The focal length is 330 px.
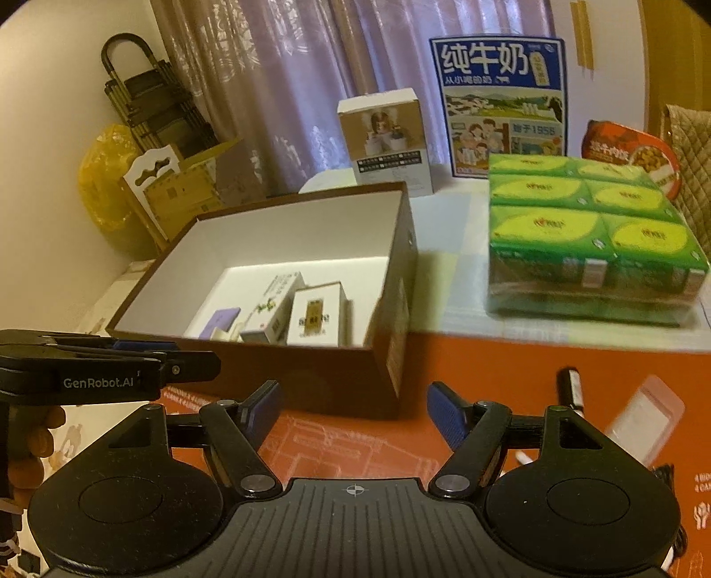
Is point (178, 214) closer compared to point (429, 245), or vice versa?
point (429, 245)

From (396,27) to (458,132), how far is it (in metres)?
0.98

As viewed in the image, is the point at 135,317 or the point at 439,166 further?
the point at 439,166

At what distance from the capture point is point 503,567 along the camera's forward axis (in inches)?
1.36

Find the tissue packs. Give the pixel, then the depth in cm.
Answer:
(591,231), 27.3 cm

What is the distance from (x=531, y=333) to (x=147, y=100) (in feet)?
6.53

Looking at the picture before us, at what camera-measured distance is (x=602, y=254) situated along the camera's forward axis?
0.829 ft

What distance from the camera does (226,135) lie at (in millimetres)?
1679

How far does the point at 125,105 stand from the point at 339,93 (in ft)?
3.70

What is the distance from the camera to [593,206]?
297 millimetres

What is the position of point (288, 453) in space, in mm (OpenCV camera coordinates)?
(-66, 144, 303)

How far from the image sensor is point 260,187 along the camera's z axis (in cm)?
132.0

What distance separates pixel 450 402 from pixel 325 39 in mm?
1617

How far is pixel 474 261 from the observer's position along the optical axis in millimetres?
426

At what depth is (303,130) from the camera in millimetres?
1546

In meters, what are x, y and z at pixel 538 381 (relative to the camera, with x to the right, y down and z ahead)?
(0.181, 0.074, 0.289)

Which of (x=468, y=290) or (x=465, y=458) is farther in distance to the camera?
(x=468, y=290)

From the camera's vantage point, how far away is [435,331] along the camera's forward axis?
0.37 metres
